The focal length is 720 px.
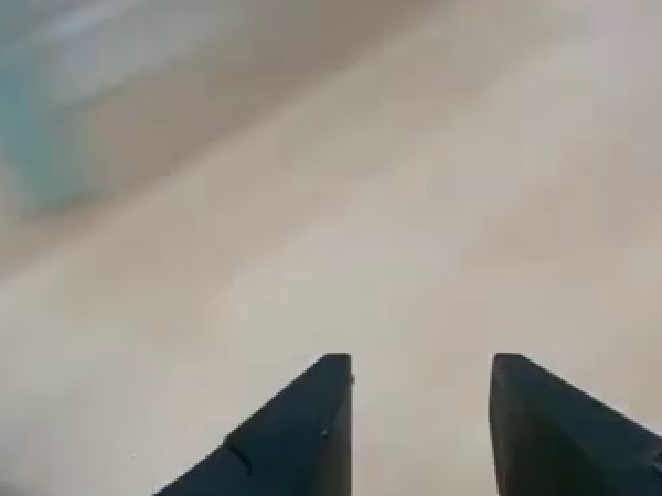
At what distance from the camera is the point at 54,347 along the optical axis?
240mm

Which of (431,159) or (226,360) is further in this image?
(431,159)

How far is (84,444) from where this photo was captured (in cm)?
22.5

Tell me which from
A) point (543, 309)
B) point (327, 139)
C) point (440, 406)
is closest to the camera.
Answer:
point (440, 406)

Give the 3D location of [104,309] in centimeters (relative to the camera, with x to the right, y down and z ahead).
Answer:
(-7.8, 2.1, 24.8)

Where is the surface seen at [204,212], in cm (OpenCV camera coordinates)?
(-4.7, -1.3, 27.0)

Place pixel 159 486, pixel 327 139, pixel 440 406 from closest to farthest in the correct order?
1. pixel 159 486
2. pixel 440 406
3. pixel 327 139

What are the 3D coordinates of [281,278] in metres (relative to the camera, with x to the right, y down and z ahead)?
(-0.018, 0.011, 0.260)

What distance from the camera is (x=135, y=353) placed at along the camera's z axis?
0.791ft

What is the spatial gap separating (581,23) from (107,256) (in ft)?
0.803

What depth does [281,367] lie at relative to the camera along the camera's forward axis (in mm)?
244

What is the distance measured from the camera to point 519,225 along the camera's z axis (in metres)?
0.282

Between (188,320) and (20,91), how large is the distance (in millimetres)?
122

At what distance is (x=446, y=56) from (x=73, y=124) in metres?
0.162

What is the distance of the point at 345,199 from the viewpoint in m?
0.279

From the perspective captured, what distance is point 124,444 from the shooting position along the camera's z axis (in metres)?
0.226

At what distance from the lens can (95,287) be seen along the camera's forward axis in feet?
0.824

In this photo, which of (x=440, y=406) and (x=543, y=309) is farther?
(x=543, y=309)

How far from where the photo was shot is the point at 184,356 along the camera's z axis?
24.2 centimetres

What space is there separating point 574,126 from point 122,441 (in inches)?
8.79

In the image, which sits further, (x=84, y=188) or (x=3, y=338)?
(x=84, y=188)

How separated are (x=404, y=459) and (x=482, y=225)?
98mm

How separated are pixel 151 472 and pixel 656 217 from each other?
0.218 m
